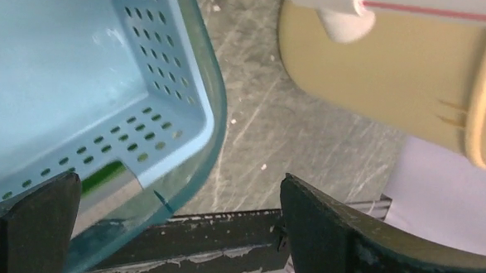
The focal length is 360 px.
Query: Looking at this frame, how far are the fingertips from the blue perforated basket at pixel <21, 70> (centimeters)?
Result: 16.0 centimeters.
